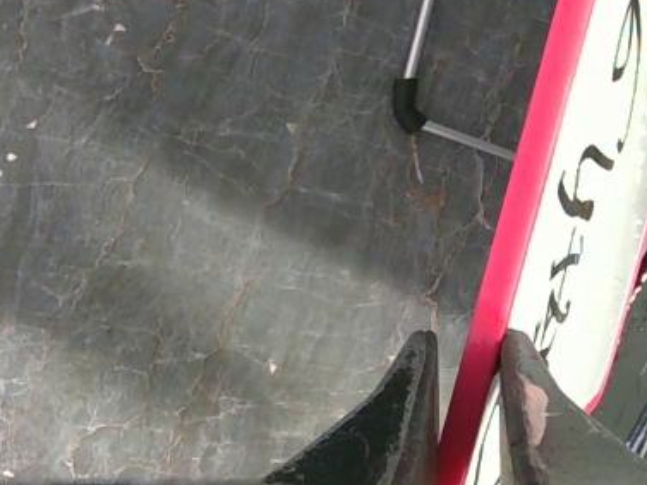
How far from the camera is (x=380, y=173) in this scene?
1.131ft

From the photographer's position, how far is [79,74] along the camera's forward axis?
11.76 inches

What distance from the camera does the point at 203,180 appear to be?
320mm

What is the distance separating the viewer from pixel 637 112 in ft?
0.685

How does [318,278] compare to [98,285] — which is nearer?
[98,285]

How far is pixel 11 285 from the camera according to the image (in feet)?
0.997

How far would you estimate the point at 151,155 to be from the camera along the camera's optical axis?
0.311m

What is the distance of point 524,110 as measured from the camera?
0.363 metres

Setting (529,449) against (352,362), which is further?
(352,362)

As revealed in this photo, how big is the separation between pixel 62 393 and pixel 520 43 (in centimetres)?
25.6

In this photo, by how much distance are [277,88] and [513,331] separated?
21.0 centimetres

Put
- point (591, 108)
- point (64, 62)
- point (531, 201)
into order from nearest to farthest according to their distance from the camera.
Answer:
point (531, 201) < point (591, 108) < point (64, 62)

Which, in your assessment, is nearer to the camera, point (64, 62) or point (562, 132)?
point (562, 132)

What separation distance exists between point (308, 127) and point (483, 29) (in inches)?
3.88

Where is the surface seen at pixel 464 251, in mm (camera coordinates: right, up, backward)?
(71, -4, -366)

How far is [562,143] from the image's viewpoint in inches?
5.40

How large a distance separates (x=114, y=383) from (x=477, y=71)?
212 millimetres

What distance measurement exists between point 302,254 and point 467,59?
0.121 meters

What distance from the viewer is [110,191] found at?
309 mm

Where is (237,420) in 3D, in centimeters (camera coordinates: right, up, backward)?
(-3.6, -7.9, -34.2)

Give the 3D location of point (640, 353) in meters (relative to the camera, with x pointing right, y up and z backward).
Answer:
(0.191, -0.068, -0.421)

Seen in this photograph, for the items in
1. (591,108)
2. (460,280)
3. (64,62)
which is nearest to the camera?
(591,108)

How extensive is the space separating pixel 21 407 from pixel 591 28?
0.865 feet
